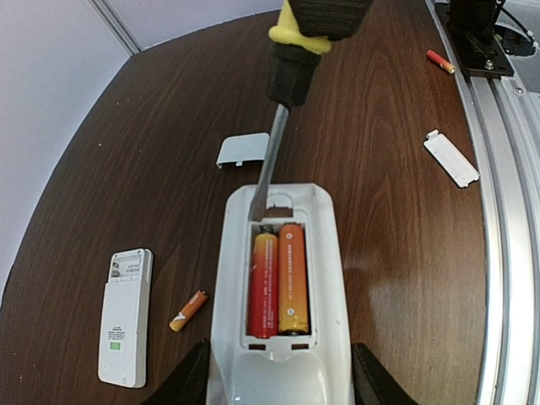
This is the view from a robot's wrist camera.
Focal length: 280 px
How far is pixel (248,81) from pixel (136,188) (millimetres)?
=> around 205 mm
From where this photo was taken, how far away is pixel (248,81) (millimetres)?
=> around 358 mm
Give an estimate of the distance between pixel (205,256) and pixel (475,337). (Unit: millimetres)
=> around 230 mm
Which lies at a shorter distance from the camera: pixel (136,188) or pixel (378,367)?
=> pixel (378,367)
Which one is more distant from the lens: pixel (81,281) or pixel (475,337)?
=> pixel (81,281)
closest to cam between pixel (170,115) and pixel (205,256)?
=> pixel (205,256)
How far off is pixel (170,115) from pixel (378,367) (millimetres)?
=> around 408 mm
